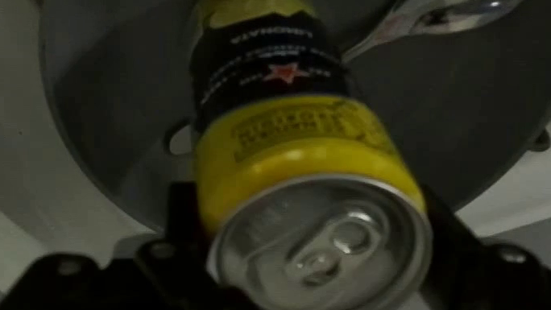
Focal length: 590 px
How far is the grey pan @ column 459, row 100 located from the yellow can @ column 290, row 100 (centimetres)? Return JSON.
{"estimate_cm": 15.2}
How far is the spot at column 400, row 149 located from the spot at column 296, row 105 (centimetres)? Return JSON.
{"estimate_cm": 15.9}
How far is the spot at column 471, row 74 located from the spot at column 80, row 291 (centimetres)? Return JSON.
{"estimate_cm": 21.8}
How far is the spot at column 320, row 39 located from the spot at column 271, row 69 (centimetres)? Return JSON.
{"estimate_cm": 3.0}
